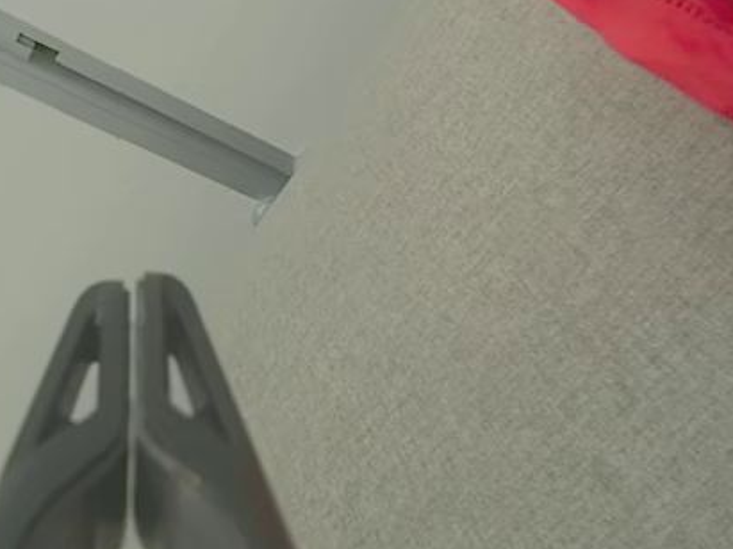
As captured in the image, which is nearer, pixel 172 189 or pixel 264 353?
pixel 264 353

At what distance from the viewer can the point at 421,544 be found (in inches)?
10.48

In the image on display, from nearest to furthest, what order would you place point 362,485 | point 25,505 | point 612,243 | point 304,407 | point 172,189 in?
point 25,505, point 612,243, point 362,485, point 304,407, point 172,189

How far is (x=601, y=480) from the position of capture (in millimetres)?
230

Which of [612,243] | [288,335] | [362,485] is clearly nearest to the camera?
[612,243]

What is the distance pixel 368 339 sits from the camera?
329mm

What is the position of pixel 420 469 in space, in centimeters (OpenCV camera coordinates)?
(1.4, 5.7, 27.8)

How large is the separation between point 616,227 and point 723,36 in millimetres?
91

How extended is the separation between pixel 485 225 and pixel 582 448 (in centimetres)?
8.9

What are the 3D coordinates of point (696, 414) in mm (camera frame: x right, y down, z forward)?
(69, 30, 219)

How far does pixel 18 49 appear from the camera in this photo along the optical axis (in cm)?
66.4

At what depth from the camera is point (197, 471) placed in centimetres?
7.7

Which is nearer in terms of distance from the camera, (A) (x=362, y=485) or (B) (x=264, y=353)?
(A) (x=362, y=485)

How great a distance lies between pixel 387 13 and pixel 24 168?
1.093 feet

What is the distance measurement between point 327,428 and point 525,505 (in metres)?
0.098

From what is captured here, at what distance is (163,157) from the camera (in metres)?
0.758

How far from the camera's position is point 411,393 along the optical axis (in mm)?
297

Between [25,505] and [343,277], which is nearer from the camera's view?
[25,505]

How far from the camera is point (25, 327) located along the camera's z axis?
81.2 centimetres

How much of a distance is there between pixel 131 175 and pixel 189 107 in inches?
3.33

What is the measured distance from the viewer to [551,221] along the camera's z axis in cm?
27.9

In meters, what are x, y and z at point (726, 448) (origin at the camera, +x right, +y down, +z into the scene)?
(0.072, 0.036, 0.211)

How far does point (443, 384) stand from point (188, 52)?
0.497m
